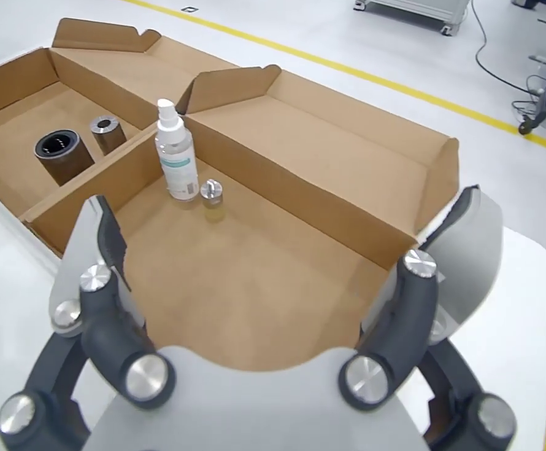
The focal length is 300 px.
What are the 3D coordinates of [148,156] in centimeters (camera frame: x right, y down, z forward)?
(-16.2, -8.6, 36.4)

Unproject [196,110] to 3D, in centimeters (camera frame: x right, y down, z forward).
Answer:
(-10.9, -15.7, 38.4)

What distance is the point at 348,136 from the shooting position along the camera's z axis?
1.515 feet

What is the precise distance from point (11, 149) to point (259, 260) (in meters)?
0.41

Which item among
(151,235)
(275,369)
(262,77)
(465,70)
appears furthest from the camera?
(465,70)

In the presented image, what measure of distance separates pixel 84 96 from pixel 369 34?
2402 millimetres

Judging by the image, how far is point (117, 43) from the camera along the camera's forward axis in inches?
21.28

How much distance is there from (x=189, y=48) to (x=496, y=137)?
1585 mm

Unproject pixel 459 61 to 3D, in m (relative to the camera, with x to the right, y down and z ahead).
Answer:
(1.361, -1.177, 1.932)

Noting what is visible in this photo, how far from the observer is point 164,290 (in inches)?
12.65

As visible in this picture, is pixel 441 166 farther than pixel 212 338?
Yes

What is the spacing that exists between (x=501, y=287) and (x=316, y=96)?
38.8 cm

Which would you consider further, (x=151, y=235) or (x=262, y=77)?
(x=262, y=77)

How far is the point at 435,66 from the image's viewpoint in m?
1.86

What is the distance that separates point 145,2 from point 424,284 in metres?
3.18

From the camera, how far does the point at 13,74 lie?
1.415ft

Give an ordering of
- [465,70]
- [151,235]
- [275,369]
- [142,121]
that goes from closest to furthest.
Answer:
[275,369]
[151,235]
[142,121]
[465,70]

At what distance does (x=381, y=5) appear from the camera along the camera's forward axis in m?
2.57

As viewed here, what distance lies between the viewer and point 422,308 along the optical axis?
7.9 centimetres

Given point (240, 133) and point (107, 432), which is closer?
point (107, 432)

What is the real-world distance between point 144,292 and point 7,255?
0.17m

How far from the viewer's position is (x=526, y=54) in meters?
2.08

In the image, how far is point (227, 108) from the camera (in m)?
0.42
